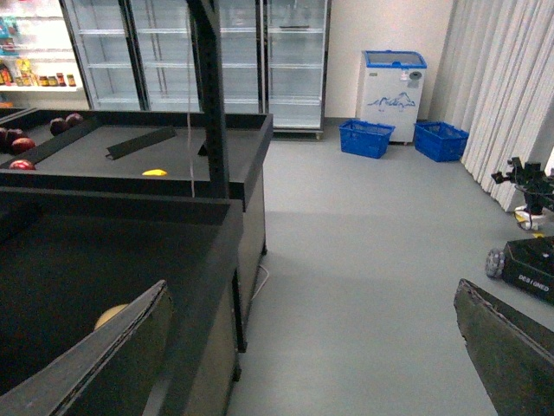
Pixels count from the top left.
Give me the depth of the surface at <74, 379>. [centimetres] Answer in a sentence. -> Along the camera's viewing axis, the surface at <74, 379> is 6 centimetres out.
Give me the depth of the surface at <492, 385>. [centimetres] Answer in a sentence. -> Along the camera's viewing axis, the surface at <492, 385> is 8 centimetres out.
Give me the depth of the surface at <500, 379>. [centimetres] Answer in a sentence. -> Along the camera's viewing axis, the surface at <500, 379> is 8 centimetres out.
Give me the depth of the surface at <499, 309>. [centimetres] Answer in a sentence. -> Along the camera's viewing axis, the surface at <499, 309> is 8 centimetres out.
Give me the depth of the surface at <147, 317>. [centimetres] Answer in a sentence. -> Along the camera's viewing axis, the surface at <147, 317> is 8 centimetres out.
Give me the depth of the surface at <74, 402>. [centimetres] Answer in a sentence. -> Along the camera's viewing axis, the surface at <74, 402> is 6 centimetres out.
